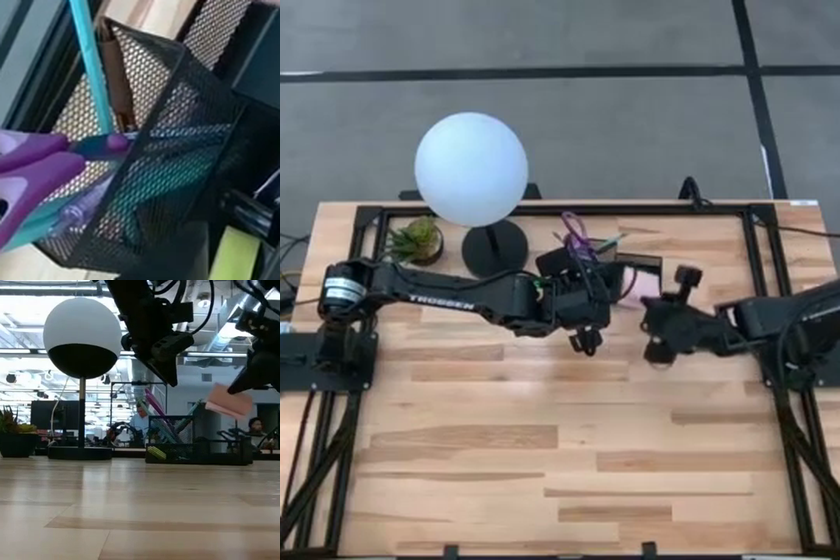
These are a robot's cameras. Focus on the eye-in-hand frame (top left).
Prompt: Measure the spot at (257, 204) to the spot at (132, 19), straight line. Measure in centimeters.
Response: 18.5cm

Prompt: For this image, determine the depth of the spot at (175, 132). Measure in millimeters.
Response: 219mm

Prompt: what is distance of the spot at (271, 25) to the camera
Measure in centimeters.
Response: 29.4cm

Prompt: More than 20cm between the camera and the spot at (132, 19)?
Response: yes

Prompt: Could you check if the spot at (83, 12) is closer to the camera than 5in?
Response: no

